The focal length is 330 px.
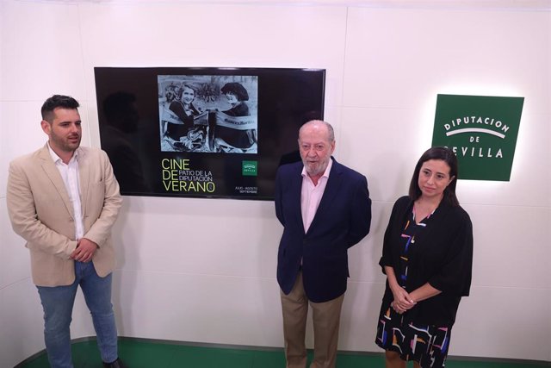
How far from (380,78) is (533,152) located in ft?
3.81

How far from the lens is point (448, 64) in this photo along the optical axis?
7.10 ft

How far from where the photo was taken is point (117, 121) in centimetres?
233

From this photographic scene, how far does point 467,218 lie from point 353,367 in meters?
1.53

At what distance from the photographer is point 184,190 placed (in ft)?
7.87

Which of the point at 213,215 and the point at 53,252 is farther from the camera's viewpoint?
the point at 213,215

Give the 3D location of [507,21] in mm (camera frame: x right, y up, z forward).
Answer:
(1473, 1027, 2100)

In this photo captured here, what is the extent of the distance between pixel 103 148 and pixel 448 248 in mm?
2328

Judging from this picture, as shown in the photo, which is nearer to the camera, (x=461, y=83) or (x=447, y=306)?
(x=447, y=306)

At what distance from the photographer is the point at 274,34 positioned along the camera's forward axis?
7.19 ft

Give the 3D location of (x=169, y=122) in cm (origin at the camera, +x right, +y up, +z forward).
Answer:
(-74, 42, 230)

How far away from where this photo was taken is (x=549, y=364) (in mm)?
2588

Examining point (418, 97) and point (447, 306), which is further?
point (418, 97)

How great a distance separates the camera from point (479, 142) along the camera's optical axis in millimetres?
2215

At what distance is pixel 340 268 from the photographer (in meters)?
2.03

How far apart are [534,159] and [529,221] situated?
44 centimetres

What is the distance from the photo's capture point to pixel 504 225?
2.37 meters

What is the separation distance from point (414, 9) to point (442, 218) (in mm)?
1343

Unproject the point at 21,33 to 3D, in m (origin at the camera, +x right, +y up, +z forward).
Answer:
(-1.70, 1.00, 2.21)

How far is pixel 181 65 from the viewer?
2260 millimetres

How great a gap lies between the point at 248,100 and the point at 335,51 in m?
0.66
